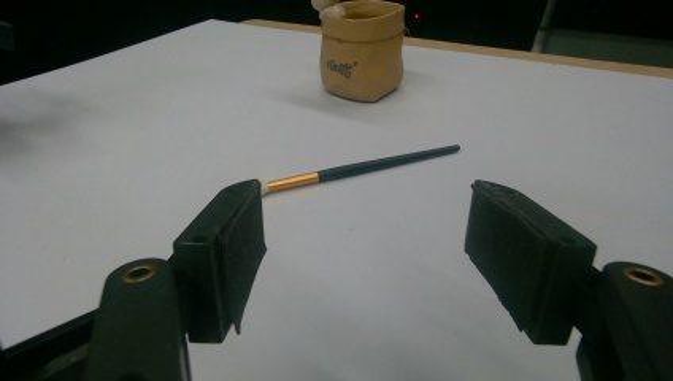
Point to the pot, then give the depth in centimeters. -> x=362, y=53, 31 cm
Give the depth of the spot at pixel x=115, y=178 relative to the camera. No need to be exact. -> 27 cm
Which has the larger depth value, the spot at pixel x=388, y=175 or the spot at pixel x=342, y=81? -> the spot at pixel x=342, y=81
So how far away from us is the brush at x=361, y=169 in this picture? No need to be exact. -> 25 cm
